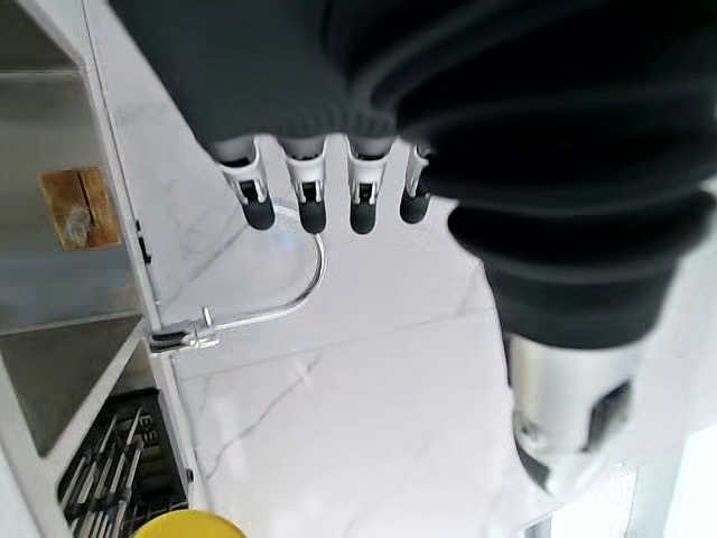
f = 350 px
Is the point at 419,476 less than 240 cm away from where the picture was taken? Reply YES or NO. YES
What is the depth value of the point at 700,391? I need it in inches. 54.2 in
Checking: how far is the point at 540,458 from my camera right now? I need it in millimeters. 120 mm
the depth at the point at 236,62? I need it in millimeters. 68 mm
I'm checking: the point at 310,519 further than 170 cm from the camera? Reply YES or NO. NO
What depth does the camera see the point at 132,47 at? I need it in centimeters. 55.3 cm
